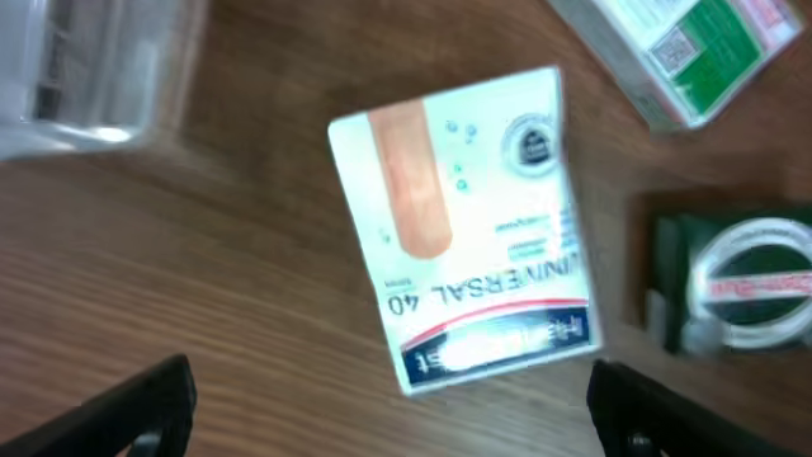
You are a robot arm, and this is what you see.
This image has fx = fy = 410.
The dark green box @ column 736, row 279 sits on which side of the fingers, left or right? Right.
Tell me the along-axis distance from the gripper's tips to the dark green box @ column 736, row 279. 7 centimeters.
